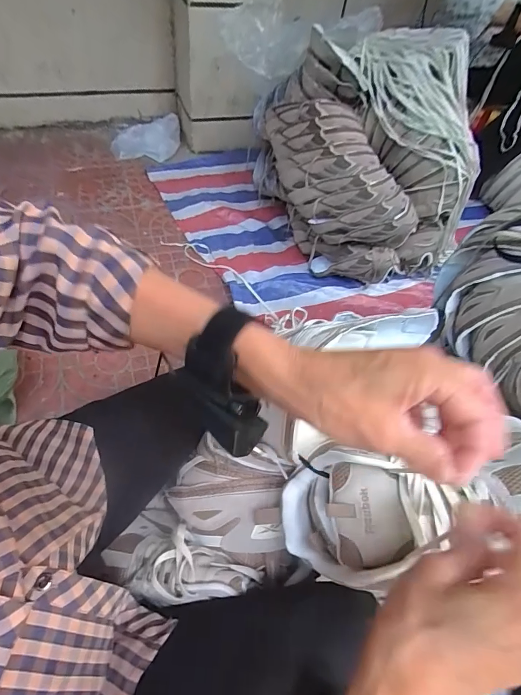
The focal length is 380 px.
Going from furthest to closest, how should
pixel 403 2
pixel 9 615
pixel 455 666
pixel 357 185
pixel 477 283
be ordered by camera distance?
pixel 403 2 → pixel 357 185 → pixel 477 283 → pixel 9 615 → pixel 455 666

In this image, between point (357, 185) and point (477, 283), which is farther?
point (357, 185)

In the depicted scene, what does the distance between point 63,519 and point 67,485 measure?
0.228ft

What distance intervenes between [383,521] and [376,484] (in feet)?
0.100

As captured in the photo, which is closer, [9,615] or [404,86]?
[9,615]

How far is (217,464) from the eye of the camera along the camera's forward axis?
410mm

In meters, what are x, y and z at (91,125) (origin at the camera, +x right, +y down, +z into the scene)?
(-0.655, -0.823, 1.506)

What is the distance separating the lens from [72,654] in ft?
0.800

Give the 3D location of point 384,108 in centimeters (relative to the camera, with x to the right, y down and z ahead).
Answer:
(29.7, -57.5, 104.0)

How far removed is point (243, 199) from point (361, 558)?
131.4cm

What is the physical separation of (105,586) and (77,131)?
5.523 ft

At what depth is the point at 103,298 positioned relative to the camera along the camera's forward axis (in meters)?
0.236

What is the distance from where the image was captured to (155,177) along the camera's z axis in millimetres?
1428

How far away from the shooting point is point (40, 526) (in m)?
0.279

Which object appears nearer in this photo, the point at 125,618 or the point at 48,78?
the point at 125,618

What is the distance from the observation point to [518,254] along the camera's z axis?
1.837 ft

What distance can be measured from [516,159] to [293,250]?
74.4 cm

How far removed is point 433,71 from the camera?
3.180ft

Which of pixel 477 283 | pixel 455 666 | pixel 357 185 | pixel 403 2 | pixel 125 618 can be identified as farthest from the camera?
pixel 403 2

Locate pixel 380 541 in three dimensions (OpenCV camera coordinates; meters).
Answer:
(0.098, 0.166, 0.307)

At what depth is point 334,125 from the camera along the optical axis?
38.64 inches

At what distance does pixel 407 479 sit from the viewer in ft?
1.058

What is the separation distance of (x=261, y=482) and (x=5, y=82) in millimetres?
1654
